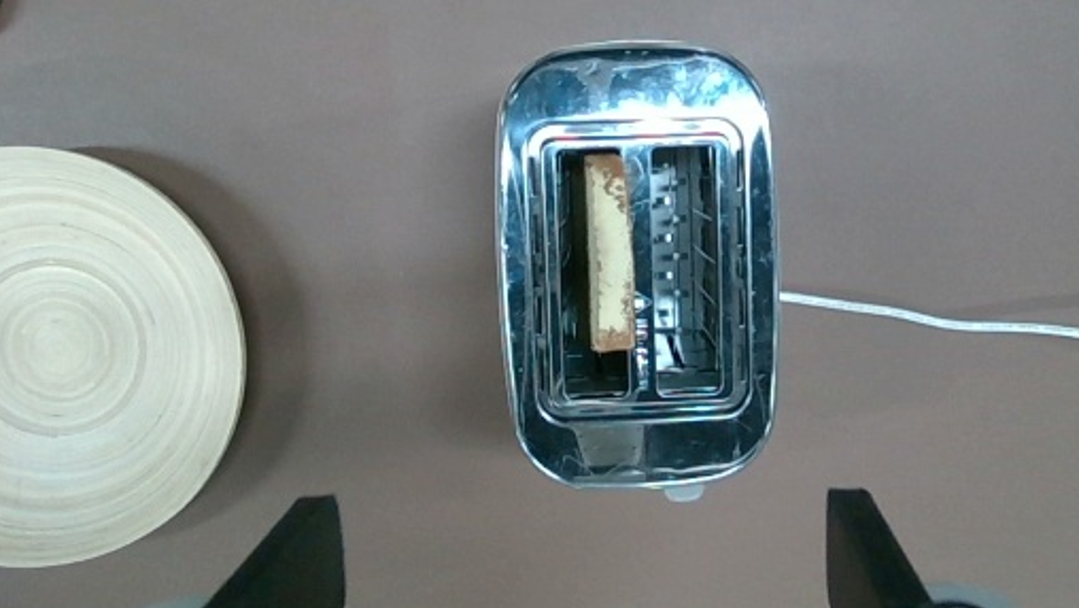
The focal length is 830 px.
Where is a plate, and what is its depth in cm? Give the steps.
Position in the image: (98, 326)
Opposite edges: (99, 162), (99, 553)
Size in pixels = 553 - 162 = 391 px
Actual size ≈ 28.8 cm
Depth = focal length * actual size / size in pixels = 830 * 28.8 / 391 = 61.1 cm
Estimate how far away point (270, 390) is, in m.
0.632
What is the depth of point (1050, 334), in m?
0.661
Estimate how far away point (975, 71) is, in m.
0.645
